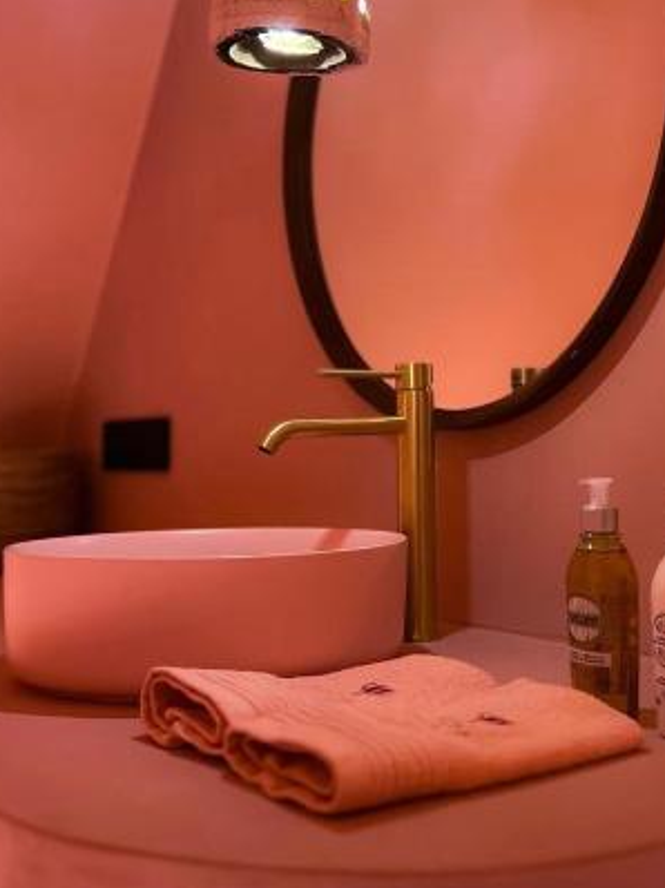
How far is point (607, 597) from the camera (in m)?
0.916
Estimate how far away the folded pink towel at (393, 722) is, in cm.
76.4
